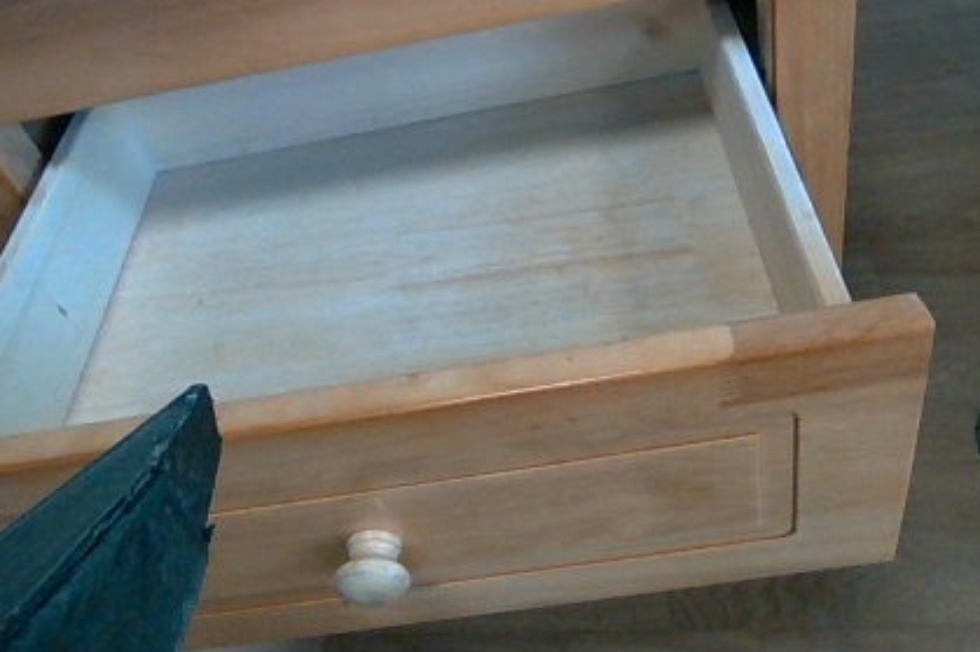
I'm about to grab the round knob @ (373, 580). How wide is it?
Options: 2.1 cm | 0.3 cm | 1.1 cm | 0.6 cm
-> 2.1 cm
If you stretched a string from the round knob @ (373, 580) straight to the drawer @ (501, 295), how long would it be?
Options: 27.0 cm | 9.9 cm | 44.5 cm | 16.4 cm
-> 16.4 cm
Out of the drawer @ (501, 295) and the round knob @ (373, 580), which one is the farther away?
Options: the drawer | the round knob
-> the drawer
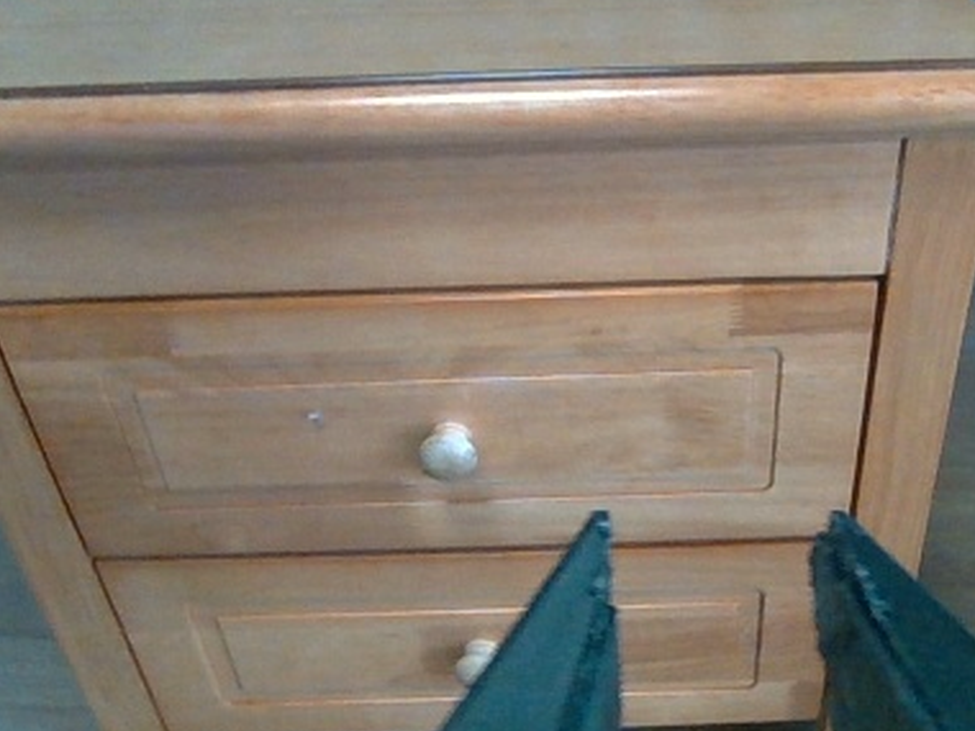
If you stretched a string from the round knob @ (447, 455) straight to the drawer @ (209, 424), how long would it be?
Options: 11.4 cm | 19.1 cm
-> 11.4 cm
